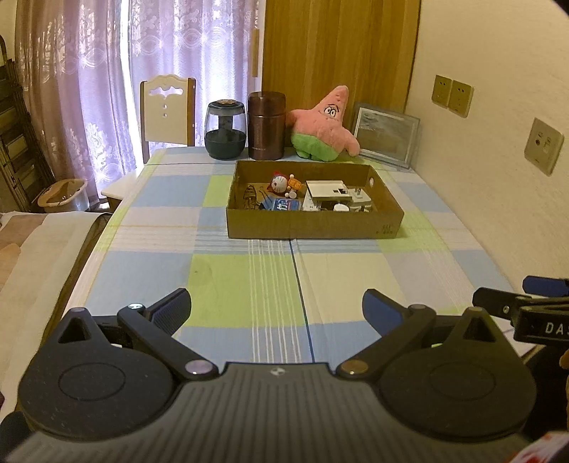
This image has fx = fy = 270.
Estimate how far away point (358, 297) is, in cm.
39.3
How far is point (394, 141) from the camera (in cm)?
76.3
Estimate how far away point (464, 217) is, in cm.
56.9
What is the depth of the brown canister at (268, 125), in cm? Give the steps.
Physical size: about 10.7 cm
Opposite edges: (247, 125), (285, 125)
Apparent size = 285 - 247 = 38 px
Depth = focal length * physical size / apparent size = 270 * 10.7 / 38 = 76.0 cm
